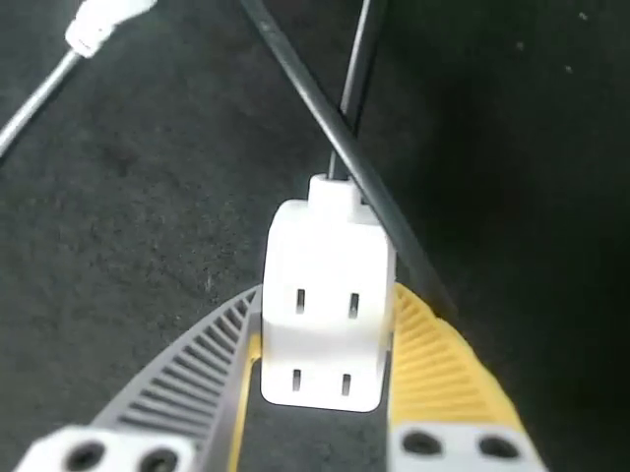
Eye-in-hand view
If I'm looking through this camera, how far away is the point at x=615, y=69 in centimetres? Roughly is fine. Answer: Around 12 cm
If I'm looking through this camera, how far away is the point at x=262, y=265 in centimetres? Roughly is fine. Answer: Around 15 cm
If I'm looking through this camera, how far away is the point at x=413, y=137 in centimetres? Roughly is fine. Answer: Around 13 cm
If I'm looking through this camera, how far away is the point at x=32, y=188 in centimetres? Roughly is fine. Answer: Around 16 cm
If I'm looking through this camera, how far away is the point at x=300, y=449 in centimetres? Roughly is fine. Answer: Around 15 cm
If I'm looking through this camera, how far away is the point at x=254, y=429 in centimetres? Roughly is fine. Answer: Around 15 cm
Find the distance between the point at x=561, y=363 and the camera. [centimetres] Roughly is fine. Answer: Around 13 cm
